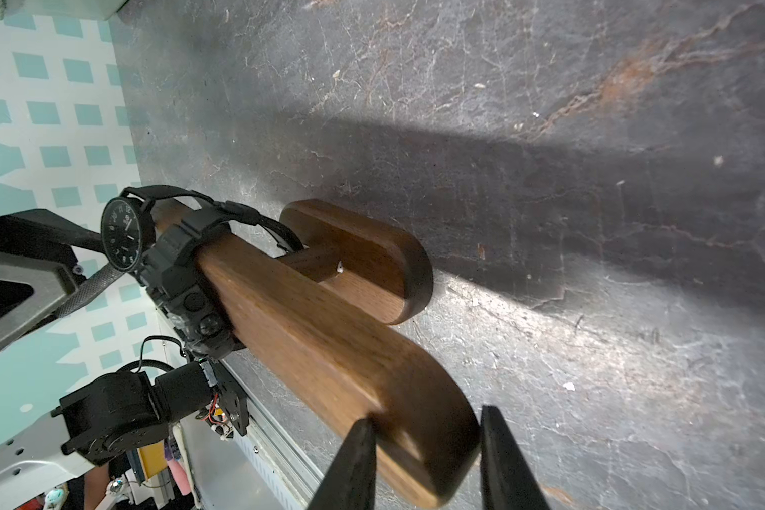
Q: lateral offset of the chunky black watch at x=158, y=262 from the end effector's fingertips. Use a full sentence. In the left-right direction, the chunky black watch at x=158, y=262 is displaced from the claw by 12.1 cm to the left.
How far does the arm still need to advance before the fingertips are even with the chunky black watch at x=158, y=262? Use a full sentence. In the pointing direction, the distance still to close between the jaws and the chunky black watch at x=158, y=262 is 7.3 cm.
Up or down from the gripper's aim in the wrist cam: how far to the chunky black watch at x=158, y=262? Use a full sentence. Looking through the wrist camera, the vertical separation between the gripper's forward line and the chunky black watch at x=158, y=262 is 1.5 cm up.
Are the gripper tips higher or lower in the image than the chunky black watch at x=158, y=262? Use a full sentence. In the image, the gripper tips appear lower than the chunky black watch at x=158, y=262.
